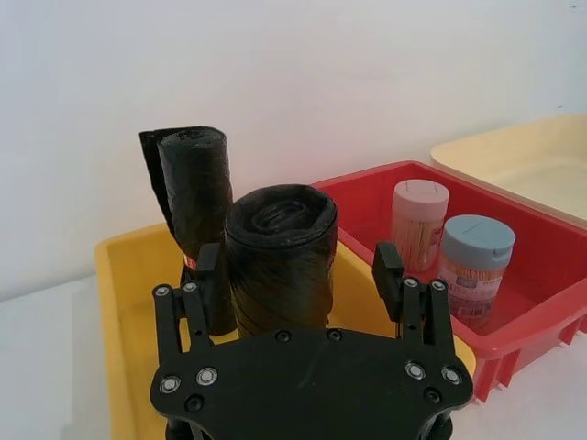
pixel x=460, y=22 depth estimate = 49 cm
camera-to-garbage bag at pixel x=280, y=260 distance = 14 cm
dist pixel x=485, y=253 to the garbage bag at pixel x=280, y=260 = 19 cm
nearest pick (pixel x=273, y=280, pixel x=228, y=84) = pixel x=273, y=280
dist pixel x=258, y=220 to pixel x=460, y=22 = 50 cm
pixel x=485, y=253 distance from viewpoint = 27 cm
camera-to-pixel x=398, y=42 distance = 45 cm
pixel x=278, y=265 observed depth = 14 cm
